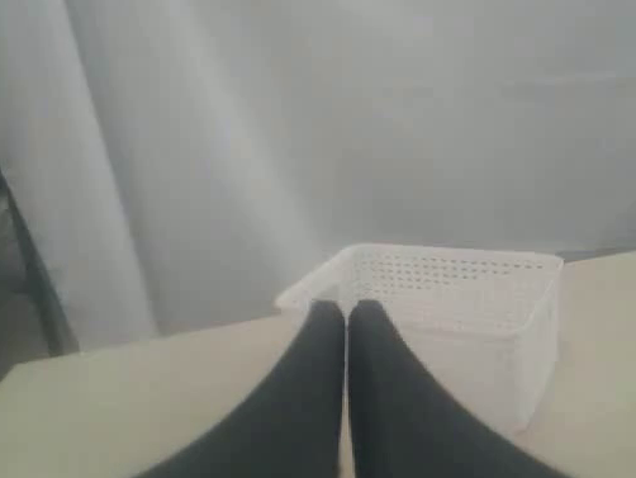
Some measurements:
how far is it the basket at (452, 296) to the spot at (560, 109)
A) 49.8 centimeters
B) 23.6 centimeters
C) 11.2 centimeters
A
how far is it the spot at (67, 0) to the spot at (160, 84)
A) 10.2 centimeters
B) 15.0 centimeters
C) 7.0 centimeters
B
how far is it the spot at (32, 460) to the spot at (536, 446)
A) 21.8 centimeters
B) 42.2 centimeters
B
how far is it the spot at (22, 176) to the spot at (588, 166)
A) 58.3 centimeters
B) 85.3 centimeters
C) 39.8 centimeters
B
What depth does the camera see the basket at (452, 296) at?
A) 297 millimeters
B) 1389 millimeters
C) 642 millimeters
C
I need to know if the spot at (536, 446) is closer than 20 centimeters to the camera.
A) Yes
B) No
B
